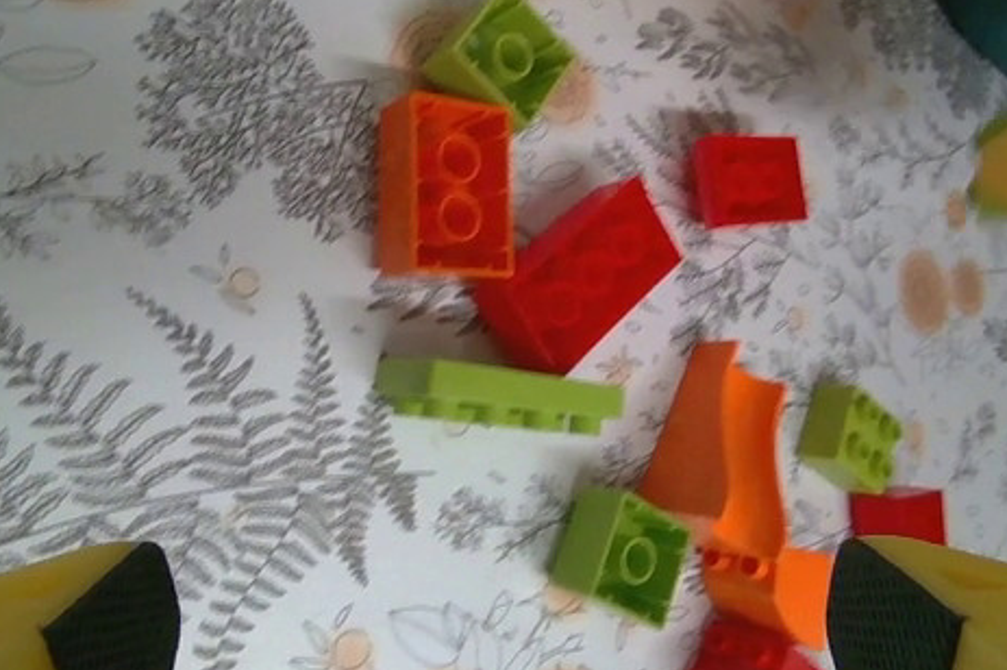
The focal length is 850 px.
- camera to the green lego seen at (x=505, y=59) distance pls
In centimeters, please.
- 25.1 cm
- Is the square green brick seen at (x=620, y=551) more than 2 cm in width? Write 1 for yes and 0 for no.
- 1
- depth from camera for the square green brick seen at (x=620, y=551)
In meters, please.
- 0.247 m
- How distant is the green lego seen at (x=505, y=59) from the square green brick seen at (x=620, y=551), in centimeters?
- 14.8 cm
